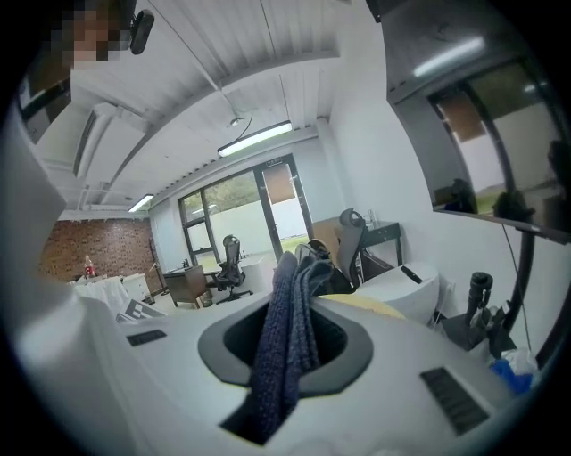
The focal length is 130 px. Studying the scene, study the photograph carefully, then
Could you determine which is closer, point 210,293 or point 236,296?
point 236,296

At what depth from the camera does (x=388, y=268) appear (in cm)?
121.2

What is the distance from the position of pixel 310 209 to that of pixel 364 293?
1.920m

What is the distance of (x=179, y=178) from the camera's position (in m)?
2.766

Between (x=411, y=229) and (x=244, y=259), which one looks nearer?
(x=411, y=229)

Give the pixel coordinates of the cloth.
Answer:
(284, 352)

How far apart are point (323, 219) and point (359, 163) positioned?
48.45 inches

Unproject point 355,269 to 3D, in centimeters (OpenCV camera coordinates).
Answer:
(58.4, 38.4, 103.7)

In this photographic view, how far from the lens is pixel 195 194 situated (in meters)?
3.189

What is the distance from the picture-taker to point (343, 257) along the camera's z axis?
119.0 centimetres

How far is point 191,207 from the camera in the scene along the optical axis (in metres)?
3.234

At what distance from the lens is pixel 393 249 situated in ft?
3.946

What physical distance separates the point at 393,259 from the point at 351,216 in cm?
79.3

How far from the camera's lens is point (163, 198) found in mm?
2927

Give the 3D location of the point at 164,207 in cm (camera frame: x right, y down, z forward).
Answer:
(-346.7, -49.2, 300.8)

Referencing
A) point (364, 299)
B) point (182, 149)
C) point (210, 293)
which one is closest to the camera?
point (364, 299)

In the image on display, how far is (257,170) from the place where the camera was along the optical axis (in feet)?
9.545

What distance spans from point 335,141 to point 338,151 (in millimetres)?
213
